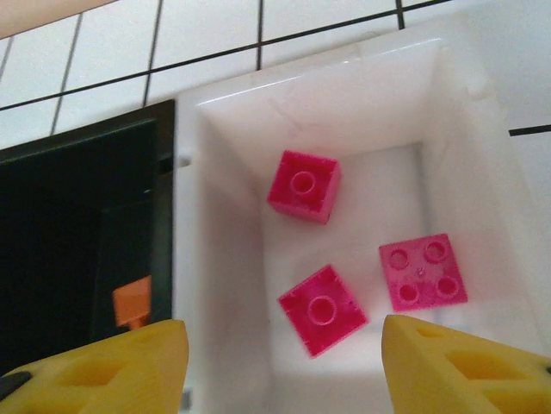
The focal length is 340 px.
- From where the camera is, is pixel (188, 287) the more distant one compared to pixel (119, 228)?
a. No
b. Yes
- a. No
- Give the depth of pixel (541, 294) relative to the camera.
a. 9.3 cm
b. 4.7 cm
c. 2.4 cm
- a. 9.3 cm
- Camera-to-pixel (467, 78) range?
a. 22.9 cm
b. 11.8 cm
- b. 11.8 cm
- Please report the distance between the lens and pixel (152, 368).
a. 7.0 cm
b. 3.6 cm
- a. 7.0 cm
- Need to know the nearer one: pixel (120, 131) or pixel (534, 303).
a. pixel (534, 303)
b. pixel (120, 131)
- a. pixel (534, 303)
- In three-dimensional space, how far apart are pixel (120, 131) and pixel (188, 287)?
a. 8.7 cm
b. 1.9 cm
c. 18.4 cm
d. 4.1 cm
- a. 8.7 cm
